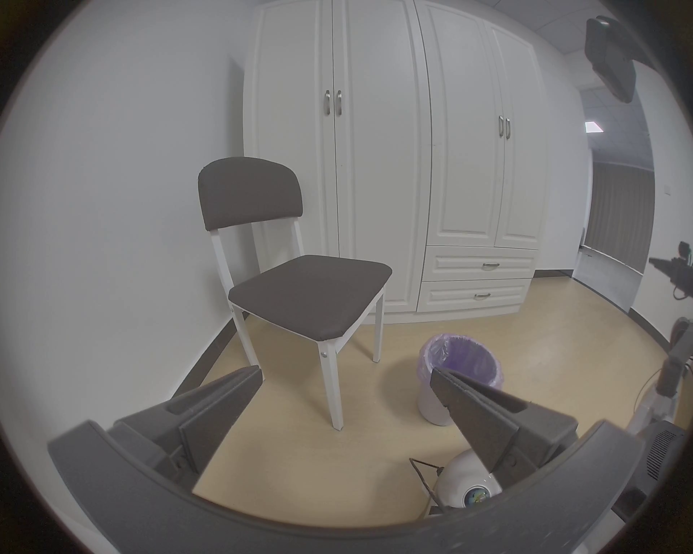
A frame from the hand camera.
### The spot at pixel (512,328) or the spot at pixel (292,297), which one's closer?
spot at pixel (292,297)

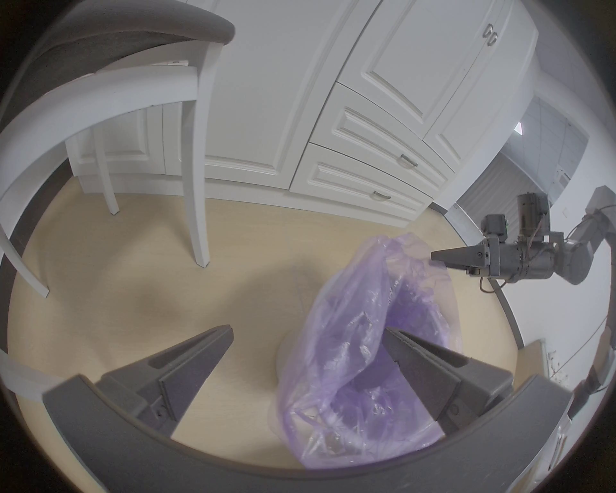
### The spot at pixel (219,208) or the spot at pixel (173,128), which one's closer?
spot at pixel (173,128)

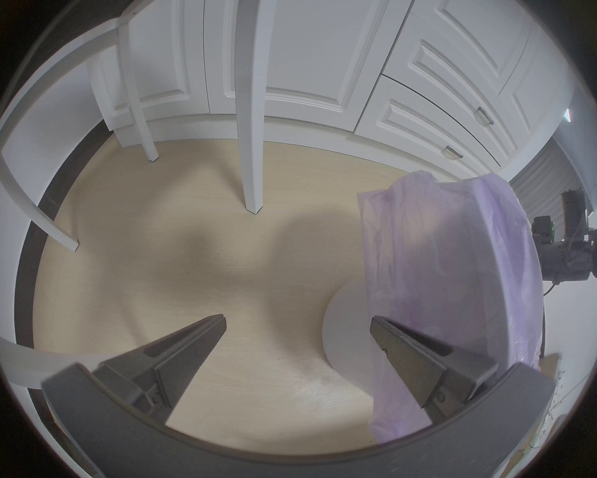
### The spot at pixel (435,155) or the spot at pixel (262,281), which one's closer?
spot at pixel (262,281)

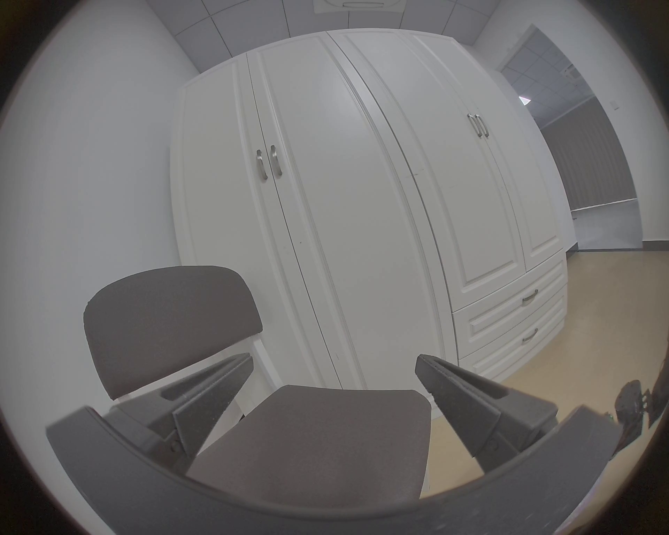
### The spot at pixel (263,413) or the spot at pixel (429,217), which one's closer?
spot at pixel (263,413)

